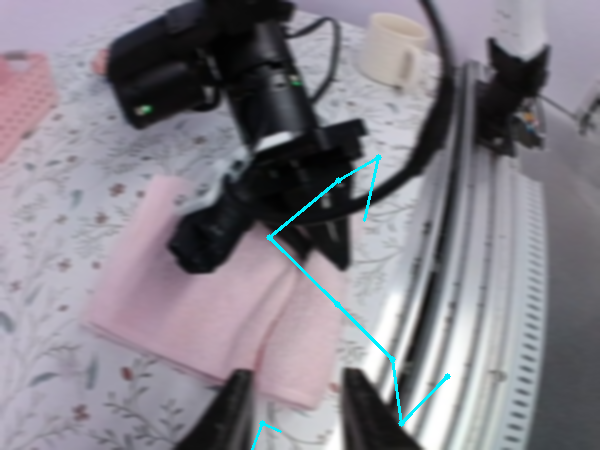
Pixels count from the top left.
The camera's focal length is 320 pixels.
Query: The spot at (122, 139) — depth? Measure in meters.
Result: About 0.327 m.
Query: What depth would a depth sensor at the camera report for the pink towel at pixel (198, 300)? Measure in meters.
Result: About 0.227 m.
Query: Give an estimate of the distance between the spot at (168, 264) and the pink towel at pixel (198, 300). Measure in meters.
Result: About 0.042 m.
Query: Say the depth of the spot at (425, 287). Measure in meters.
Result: About 0.265 m.
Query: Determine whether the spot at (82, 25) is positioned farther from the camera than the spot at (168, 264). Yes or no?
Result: Yes.
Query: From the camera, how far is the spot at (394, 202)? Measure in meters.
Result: About 0.310 m.
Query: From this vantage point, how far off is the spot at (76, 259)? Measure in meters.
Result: About 0.242 m.
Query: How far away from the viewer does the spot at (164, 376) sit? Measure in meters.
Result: About 0.202 m.
